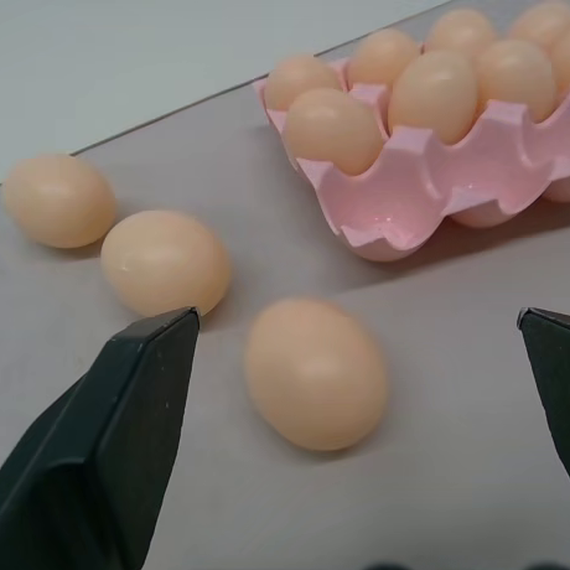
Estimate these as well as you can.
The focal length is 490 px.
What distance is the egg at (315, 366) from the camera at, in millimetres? Close to 130mm.
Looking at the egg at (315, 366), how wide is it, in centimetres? About 3.9cm, judging by the image.
